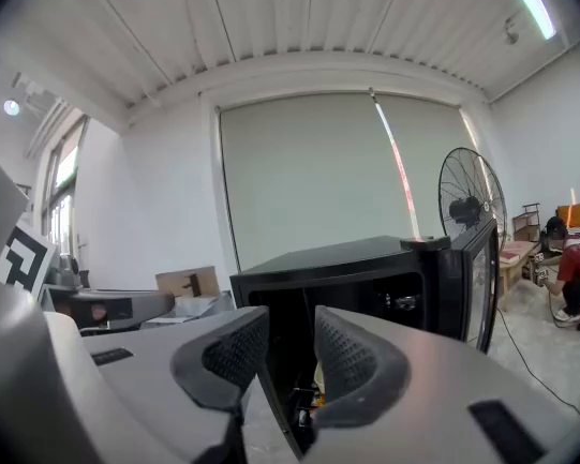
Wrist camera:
Q1. Tell me which of pixel (248, 138) and pixel (195, 240) sits nearer to the lens.
A1. Pixel (195, 240).

Q2. What is the depth value of pixel (229, 160) in meters? Round it.
A2. Approximately 1.6 meters.

Q3. pixel (178, 296) or pixel (374, 263) nearer to camera
A3. Pixel (374, 263).

Q4. What's the distance from my viewpoint to pixel (211, 212) in meters? Round it.
A4. Approximately 1.3 meters.

Q5. Q: distance between pixel (211, 212) and pixel (178, 296) in meters? Round it.
A5. Approximately 0.8 meters.

Q6. how far away is pixel (193, 166) from the camera in this shot
Measure in meters. Round it.
A6. Approximately 1.3 meters.

